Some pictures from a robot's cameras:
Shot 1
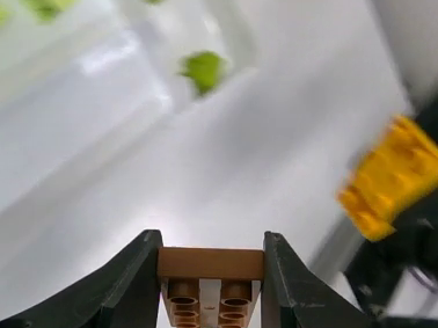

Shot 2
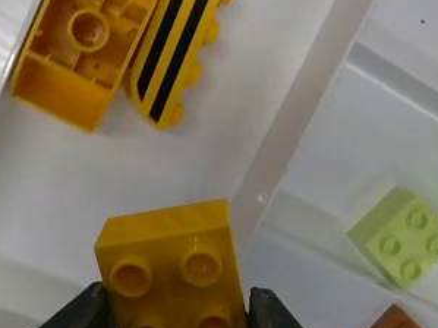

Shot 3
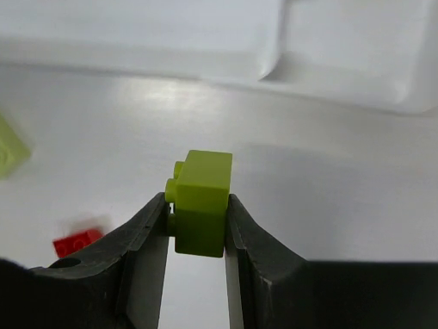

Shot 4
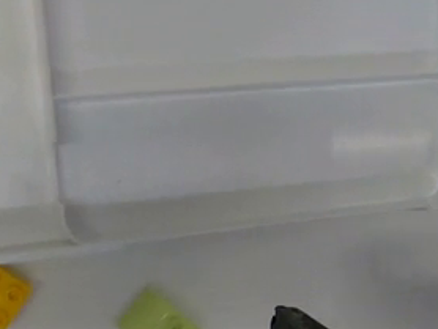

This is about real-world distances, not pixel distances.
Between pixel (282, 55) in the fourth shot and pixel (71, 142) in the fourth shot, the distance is 14 centimetres.
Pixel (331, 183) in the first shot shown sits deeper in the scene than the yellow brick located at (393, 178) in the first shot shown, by 34 centimetres.
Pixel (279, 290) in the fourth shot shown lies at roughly 40 centimetres from the camera.
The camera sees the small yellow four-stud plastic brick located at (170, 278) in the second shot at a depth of 13 centimetres.
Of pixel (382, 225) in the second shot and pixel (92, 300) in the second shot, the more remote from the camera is pixel (382, 225) in the second shot.
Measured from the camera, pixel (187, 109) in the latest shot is 38 centimetres away.
